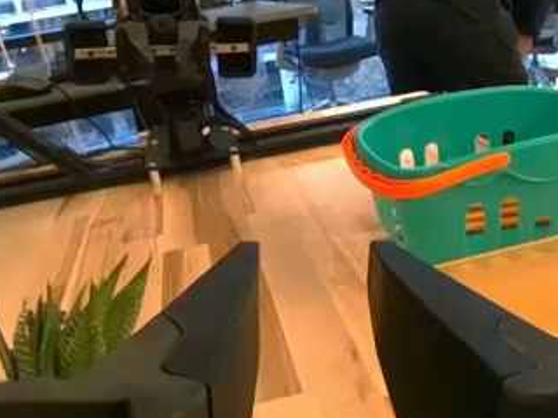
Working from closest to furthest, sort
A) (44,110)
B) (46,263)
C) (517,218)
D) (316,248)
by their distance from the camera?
1. (517,218)
2. (316,248)
3. (46,263)
4. (44,110)

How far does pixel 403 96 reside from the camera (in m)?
0.902

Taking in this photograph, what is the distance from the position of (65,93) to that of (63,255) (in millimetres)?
638

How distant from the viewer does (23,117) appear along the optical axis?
3.596 feet

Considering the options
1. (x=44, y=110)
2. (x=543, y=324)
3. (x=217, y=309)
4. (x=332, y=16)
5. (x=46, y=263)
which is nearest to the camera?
(x=217, y=309)

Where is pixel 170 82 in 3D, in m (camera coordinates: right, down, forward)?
(-0.140, -0.163, 0.716)

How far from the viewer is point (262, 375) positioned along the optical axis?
1.221ft

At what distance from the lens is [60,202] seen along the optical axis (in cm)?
71.9

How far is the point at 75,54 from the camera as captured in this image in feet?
1.774

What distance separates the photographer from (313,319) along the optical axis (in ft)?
1.376

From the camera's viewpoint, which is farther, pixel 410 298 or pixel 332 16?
pixel 332 16

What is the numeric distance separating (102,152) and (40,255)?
0.276 meters

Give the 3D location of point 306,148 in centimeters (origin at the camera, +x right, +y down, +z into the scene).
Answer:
(3.7, -8.4, 78.1)

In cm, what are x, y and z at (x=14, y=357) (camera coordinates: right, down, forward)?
(-12.3, 6.9, 26.5)

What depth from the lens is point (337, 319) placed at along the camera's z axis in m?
0.416

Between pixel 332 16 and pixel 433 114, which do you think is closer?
pixel 433 114

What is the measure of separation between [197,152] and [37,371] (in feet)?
1.743

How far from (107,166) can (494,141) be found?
0.488 meters

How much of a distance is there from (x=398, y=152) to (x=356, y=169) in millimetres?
116

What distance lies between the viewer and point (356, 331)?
0.401m

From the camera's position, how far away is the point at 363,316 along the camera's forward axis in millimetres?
416

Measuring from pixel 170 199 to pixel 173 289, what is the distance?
213 millimetres

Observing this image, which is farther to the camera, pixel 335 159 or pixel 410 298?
pixel 335 159
